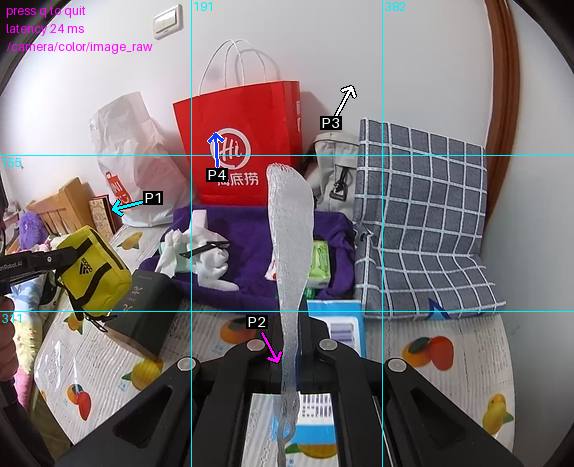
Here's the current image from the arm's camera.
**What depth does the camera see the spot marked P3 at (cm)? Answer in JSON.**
{"estimate_cm": 37.3}

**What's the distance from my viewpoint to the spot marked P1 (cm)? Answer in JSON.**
{"estimate_cm": 68.7}

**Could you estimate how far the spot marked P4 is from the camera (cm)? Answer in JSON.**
{"estimate_cm": 36.7}

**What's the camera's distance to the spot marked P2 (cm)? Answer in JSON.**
{"estimate_cm": 7.3}

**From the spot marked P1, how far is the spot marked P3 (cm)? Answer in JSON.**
{"estimate_cm": 94.0}

